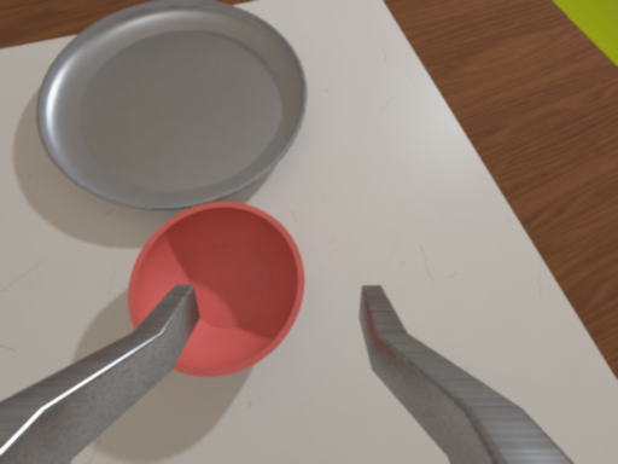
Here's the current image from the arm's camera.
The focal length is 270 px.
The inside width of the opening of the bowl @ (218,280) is 7.9 cm.
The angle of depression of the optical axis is 72 deg.
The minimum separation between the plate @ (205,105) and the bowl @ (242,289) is 0.9 cm.
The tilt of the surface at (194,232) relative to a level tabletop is 55 deg.
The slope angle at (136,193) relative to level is 21 deg.
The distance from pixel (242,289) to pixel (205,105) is 13.4 cm.
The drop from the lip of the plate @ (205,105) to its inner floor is 1.2 cm.
